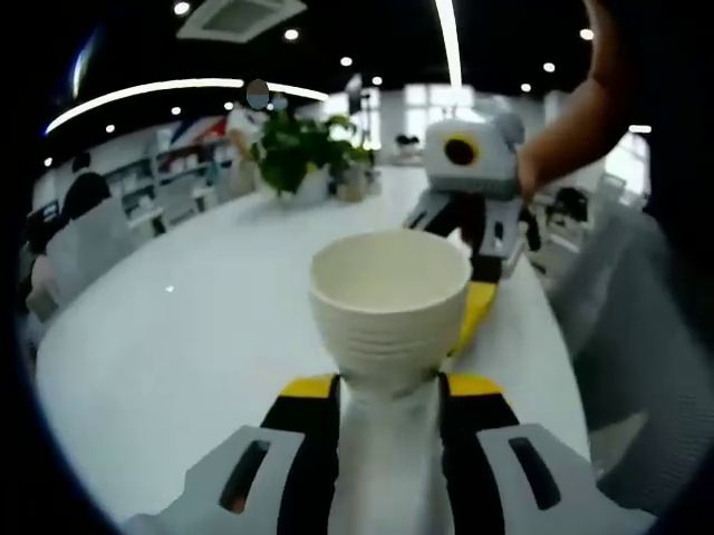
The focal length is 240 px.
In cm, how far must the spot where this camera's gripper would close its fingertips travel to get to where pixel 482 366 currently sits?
10.9

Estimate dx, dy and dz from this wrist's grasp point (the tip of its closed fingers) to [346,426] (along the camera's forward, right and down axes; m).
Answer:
(0.015, -0.021, 0.055)

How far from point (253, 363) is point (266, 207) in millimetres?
701

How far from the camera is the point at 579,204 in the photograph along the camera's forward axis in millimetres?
1534

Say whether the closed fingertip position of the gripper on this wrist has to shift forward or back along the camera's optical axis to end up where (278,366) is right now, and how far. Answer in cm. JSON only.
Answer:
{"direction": "forward", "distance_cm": 6.1}

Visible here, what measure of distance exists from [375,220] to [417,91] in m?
5.356

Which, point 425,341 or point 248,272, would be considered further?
point 248,272

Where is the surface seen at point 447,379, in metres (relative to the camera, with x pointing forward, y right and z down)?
(0.098, 0.031, 0.048)

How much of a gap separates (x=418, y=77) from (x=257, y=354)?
583.8 cm

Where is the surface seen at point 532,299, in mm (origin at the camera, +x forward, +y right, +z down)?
(251, 189, 31)

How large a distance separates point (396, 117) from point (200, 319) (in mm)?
5616

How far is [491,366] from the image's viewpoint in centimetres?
17.7

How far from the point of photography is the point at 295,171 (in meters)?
0.586

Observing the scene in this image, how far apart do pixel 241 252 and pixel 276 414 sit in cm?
42.5

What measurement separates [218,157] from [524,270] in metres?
5.582

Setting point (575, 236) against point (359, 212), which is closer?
point (359, 212)

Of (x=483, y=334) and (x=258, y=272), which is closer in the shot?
(x=483, y=334)

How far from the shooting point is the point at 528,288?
27.4 cm

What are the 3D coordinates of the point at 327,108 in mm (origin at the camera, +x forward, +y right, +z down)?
(4629, -1294, -4010)

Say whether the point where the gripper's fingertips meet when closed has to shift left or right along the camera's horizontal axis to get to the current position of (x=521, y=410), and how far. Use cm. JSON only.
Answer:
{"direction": "right", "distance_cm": 10.9}

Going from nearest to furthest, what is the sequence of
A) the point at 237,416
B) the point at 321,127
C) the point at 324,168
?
1. the point at 237,416
2. the point at 321,127
3. the point at 324,168

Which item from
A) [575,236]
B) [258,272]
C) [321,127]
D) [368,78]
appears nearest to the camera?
[258,272]

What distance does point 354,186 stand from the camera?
67.1 cm

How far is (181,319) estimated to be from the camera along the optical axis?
0.233 m

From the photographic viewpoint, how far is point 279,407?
0.075 metres

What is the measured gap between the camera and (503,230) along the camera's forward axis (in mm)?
158

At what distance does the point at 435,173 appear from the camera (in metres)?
0.178
